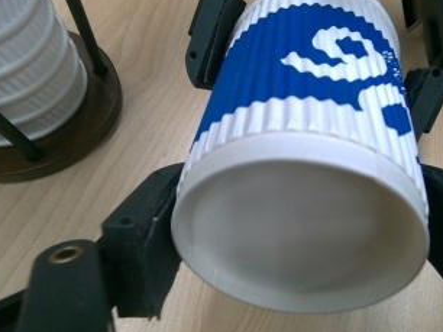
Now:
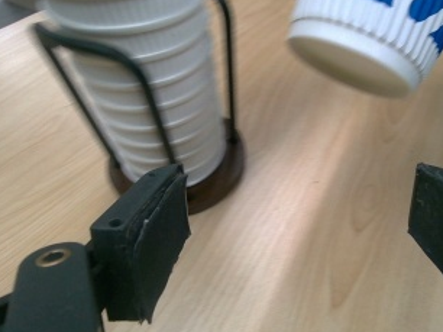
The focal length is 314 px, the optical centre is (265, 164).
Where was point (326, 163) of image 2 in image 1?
hidden
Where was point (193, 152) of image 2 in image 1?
[23, 93]
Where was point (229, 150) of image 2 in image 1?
[95, 85]
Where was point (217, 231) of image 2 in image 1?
[88, 191]
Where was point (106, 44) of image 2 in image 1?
out of view
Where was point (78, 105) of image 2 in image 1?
out of view
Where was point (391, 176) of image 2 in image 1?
hidden
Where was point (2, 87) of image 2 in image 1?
out of view
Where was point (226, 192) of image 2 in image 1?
[96, 140]
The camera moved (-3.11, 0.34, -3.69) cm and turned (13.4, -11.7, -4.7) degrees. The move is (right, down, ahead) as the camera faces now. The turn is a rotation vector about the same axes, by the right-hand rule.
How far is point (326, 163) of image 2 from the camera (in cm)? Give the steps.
In image 1: hidden, so can't triangulate
Depth ≈ 26.3 cm
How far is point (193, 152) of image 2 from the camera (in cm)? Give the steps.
In image 1: (23, 93)
Lens distortion: small
With the camera's turn undone = (23, 93) rotated by (-13.4, 11.7, 4.7) degrees = (120, 157)
Disparity in x = 120 - 193 = -73 px
Pixels from centre = 120 - 265 = -145 px
Depth = (focal length × move right - pixels from centre × move ahead) / disparity = (314 × (-3.11) - (-145) × (-3.69)) / (-73) = (-976.54 - 535.05) / (-73) = -1511.59 / (-73) = 20.7 cm
